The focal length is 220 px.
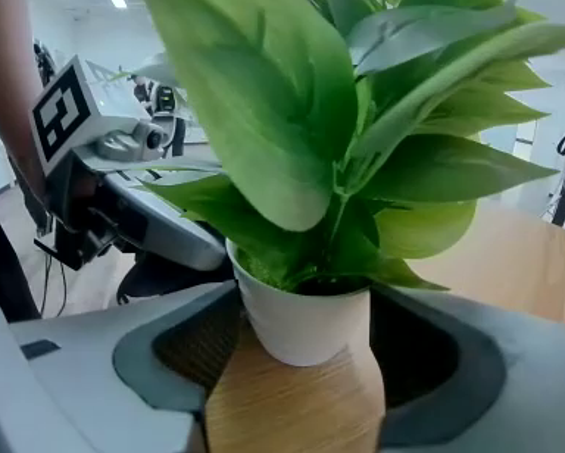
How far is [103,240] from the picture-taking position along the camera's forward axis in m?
0.19

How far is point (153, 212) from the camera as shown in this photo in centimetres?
15.9

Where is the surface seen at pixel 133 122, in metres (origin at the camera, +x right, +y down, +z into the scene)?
(-0.153, -0.096, 0.184)

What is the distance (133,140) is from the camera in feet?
0.61

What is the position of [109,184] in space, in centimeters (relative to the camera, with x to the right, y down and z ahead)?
(-14.0, -2.7, 15.4)

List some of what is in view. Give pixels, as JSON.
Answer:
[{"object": "small white pot", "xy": [300, 322]}]

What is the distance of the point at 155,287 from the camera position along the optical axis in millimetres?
182

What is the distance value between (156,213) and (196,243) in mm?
38

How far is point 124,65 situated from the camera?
9.972ft

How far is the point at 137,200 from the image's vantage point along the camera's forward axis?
158 mm

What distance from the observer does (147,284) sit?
0.18 metres

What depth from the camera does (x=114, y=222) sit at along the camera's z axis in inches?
6.52
